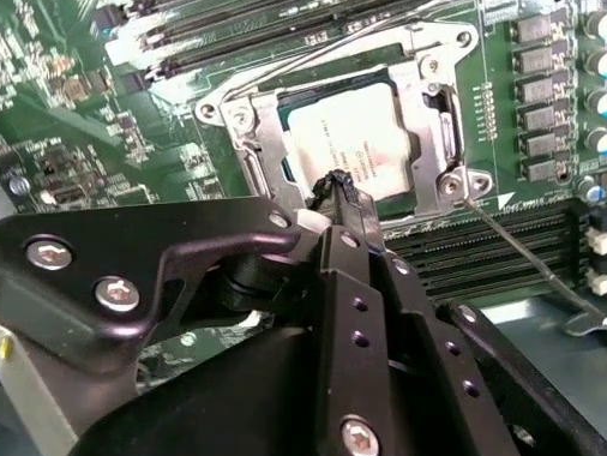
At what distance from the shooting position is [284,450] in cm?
6.6

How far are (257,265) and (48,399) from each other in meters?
0.053

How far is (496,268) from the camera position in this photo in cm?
20.6

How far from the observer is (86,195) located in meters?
0.191

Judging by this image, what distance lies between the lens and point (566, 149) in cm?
18.0

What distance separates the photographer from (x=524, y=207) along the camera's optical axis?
19.4 centimetres

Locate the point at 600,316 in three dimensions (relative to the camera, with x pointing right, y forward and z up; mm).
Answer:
(124, 195, -37)

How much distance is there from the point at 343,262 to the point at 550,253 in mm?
130

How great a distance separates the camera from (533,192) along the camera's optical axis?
19.1 cm

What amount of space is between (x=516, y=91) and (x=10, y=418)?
0.578 ft

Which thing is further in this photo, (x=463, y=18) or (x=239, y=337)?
(x=239, y=337)

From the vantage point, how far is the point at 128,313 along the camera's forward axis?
0.234 feet

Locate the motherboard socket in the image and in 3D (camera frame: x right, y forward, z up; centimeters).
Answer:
[252, 135], at (-1.9, 17.9, 3.5)

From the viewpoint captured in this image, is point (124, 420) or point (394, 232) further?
point (394, 232)

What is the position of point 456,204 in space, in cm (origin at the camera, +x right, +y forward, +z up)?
(6.2, 19.1, 0.9)

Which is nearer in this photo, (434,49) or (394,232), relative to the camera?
(434,49)

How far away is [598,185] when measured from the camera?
0.181m

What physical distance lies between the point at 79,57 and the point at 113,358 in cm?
14.0
